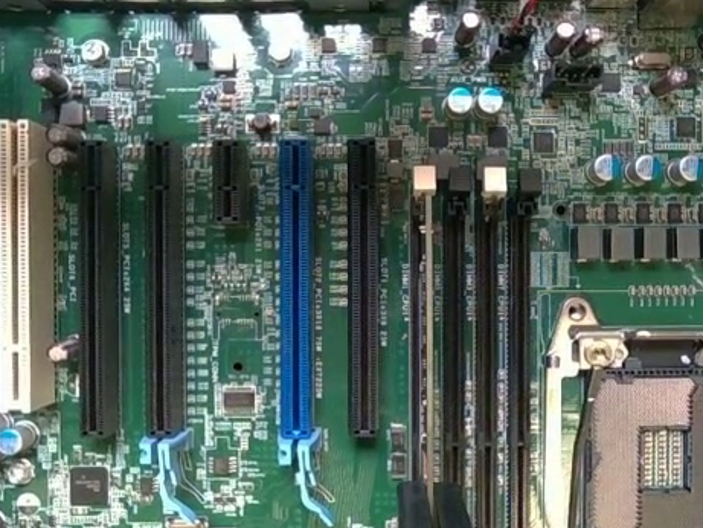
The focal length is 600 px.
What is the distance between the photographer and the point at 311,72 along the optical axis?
19.3 centimetres

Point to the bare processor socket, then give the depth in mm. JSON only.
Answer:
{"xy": [659, 453], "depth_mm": 184}

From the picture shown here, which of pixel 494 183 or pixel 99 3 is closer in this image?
pixel 494 183

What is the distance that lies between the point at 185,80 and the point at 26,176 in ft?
0.181

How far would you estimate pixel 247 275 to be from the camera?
0.192 metres

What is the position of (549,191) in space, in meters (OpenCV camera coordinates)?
(0.063, -0.023, 0.189)

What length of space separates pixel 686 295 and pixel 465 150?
85 mm

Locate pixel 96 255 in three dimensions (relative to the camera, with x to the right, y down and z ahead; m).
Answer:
(-0.078, -0.002, 0.188)

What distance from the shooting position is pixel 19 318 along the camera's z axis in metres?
0.181

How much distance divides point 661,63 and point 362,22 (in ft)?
0.315

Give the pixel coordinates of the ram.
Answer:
(427, 344)

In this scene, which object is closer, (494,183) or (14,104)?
(494,183)

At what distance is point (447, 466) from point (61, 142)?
154 millimetres

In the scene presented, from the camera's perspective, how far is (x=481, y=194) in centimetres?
18.4

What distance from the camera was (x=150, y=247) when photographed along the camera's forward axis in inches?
7.44

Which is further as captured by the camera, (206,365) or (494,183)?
(206,365)

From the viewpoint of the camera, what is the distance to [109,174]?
0.189 meters

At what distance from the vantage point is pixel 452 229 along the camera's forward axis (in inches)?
7.39

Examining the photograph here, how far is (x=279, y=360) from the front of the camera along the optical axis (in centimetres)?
19.1
